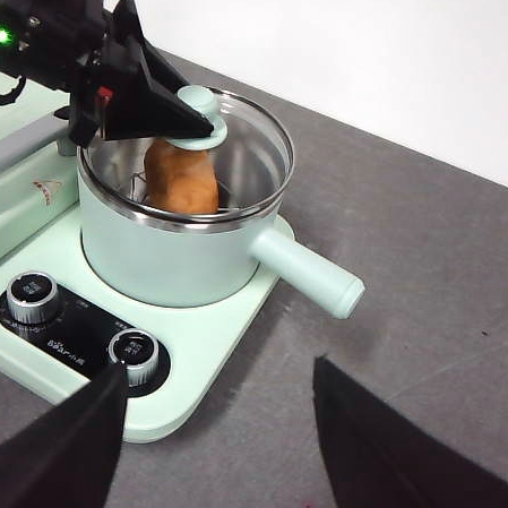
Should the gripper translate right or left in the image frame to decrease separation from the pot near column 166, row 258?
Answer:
left
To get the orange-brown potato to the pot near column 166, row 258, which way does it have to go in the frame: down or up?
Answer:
down
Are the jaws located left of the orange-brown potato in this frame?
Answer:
no
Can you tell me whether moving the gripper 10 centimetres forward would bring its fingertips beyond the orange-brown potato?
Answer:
no
